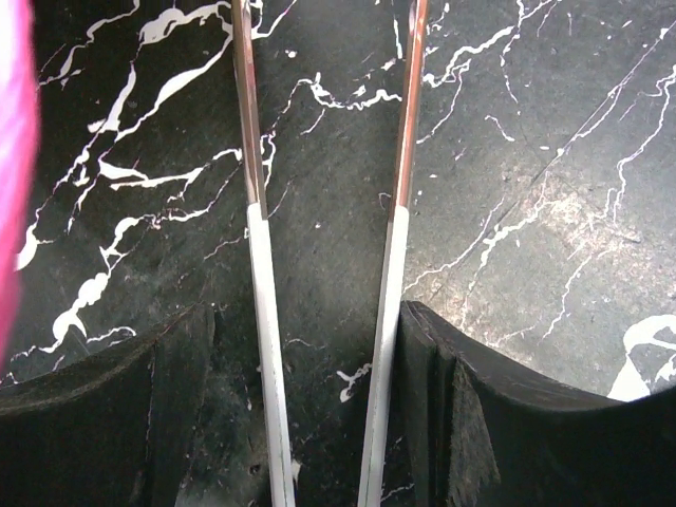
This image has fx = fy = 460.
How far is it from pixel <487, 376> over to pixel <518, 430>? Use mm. 23 millimetres
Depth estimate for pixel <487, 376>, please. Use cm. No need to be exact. Roughly 8 centimetres from the viewpoint.
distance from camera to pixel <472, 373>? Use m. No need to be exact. 0.08 metres from the camera.
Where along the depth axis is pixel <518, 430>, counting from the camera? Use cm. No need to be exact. It's 6 centimetres away.
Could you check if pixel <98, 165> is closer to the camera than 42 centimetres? Yes
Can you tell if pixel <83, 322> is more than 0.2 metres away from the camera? No
